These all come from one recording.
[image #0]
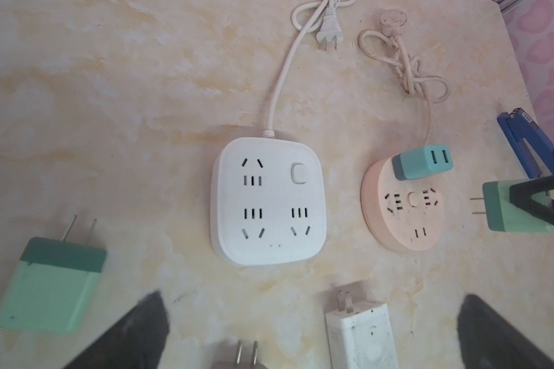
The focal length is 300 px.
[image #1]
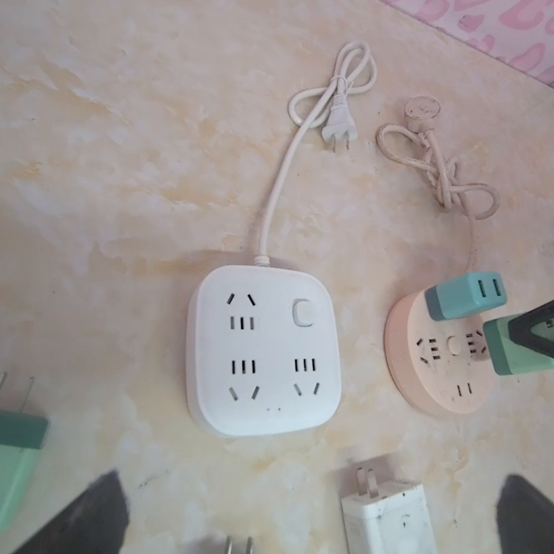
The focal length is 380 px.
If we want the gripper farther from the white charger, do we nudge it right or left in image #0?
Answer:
Left.
